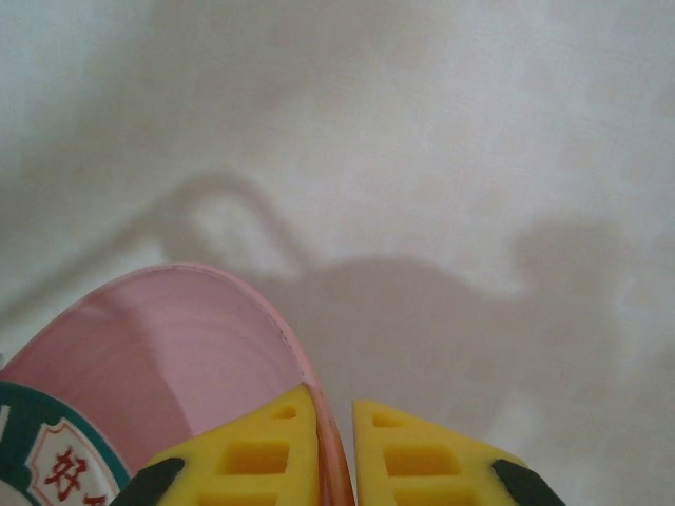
In camera coordinates, the pink plate located at x=158, y=337 has a depth of 15.5 centimeters.
In camera coordinates, pixel x=645, y=424 has a depth of 35.6 centimeters.
In camera coordinates, pixel x=7, y=242 has a depth of 37.8 centimeters.
In camera coordinates, pixel x=366, y=26 has a depth of 30.3 centimeters.
